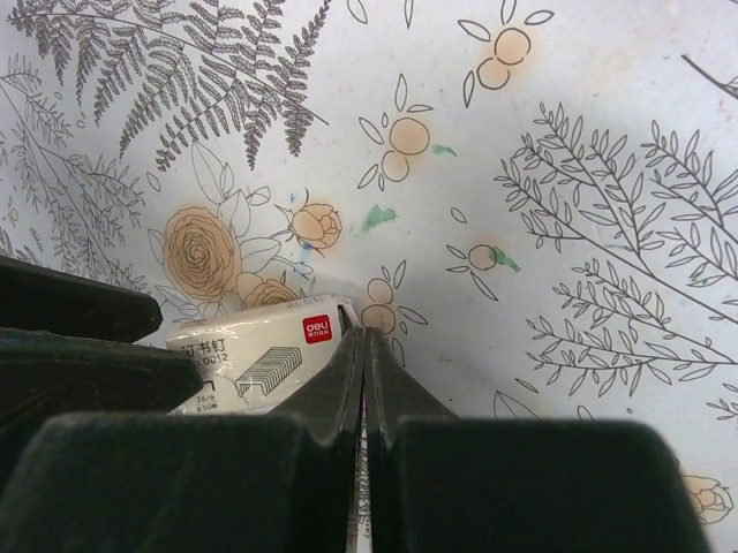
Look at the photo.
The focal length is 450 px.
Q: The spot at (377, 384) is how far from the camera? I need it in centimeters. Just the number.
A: 9.6
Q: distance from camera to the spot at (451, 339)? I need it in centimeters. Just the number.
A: 14.8
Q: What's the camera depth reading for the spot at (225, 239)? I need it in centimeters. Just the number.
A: 17.6
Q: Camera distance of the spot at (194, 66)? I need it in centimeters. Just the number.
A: 16.3
